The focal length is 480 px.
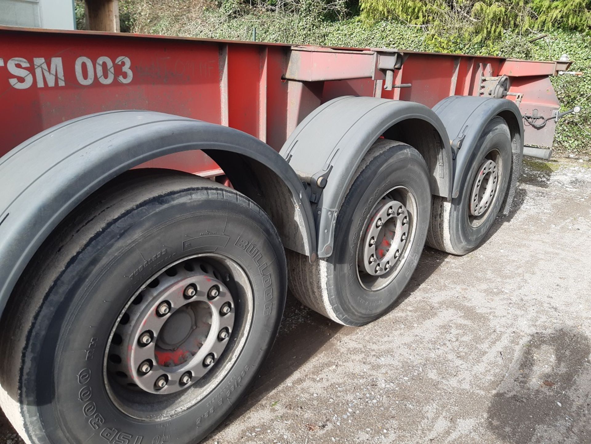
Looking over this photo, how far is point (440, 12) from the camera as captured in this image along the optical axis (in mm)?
11438

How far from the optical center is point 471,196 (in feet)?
12.9

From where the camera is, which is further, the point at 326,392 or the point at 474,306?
the point at 474,306

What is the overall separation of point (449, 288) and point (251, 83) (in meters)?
2.15

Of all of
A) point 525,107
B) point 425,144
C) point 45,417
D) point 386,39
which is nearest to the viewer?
point 45,417

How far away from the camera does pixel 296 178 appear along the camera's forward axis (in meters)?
2.13

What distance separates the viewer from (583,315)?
3311mm

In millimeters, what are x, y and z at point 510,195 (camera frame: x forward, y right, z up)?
(4828, 2141, 262)

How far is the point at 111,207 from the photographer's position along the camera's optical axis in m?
1.58

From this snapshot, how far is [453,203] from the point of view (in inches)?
143

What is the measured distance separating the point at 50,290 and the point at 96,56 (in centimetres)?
100

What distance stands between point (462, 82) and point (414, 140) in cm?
158

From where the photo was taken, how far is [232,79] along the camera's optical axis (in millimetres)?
2465

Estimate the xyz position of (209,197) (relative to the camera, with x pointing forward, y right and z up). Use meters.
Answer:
(1.77, -0.31, 0.09)

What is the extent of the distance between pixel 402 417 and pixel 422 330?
83cm

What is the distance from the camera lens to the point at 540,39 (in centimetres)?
994

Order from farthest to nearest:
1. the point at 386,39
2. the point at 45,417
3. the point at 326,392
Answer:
the point at 386,39
the point at 326,392
the point at 45,417

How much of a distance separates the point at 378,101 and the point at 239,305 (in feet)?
4.60

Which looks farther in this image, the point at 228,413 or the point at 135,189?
the point at 228,413

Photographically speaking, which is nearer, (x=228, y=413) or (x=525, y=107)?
(x=228, y=413)

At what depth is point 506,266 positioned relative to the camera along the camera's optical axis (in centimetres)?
406

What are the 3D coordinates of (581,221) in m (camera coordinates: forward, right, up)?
(5.27, 3.11, 0.01)

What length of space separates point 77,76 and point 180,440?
4.92 feet
